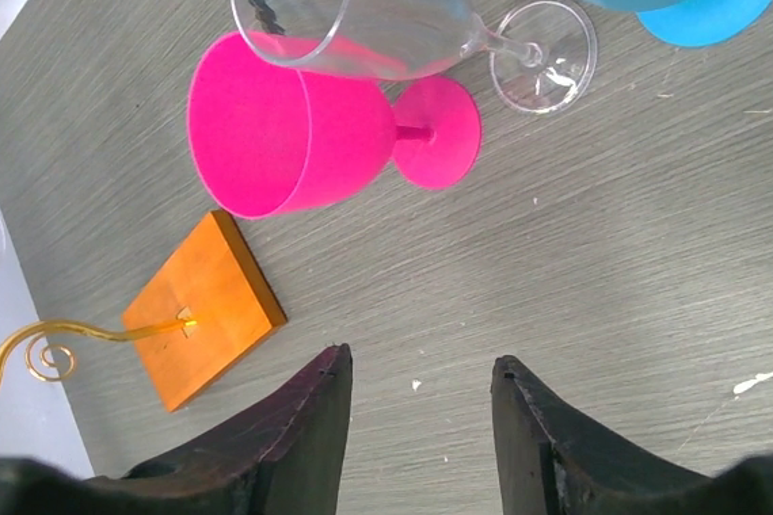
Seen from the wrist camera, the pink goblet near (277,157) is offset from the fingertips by 78 mm left.
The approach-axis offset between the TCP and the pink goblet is 168 mm.
